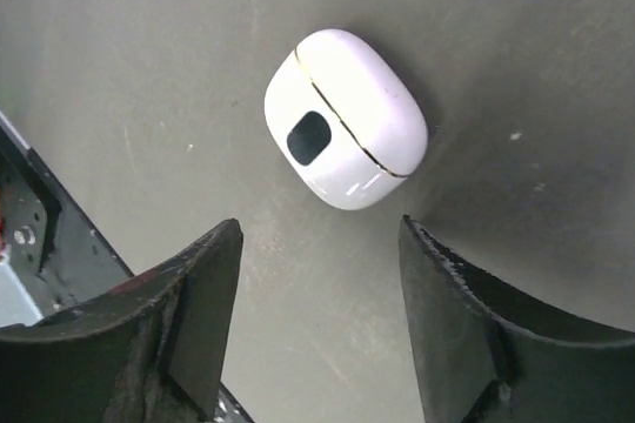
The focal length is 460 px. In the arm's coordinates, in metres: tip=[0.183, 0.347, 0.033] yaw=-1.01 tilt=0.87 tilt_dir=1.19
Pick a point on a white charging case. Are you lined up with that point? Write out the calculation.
White charging case: at (346, 122)
Where the gripper would land if lowered vertically: (354, 213)
Gap right in the picture ≈ 0.012 m
Gap up in the picture ≈ 0.036 m
Picture right, in the arm's axes = (cos(yaw), sin(yaw)) = (cos(-1.01), sin(-1.01)) = (0.532, -0.847)
Picture up, in the arm's axes = (-sin(yaw), cos(yaw)) = (0.847, 0.532)
Move = gap right * picture right + gap up * picture up = 0.012 * (0.532, -0.847) + 0.036 * (0.847, 0.532) = (0.037, 0.009) m
Goal = tip + move = (0.183, 0.347) + (0.037, 0.009) = (0.220, 0.356) m
Distance to move = sqrt(0.037^2 + 0.009^2) = 0.038 m
Lined up (within 0.02 m)? 0.038 >= 0.02, so no
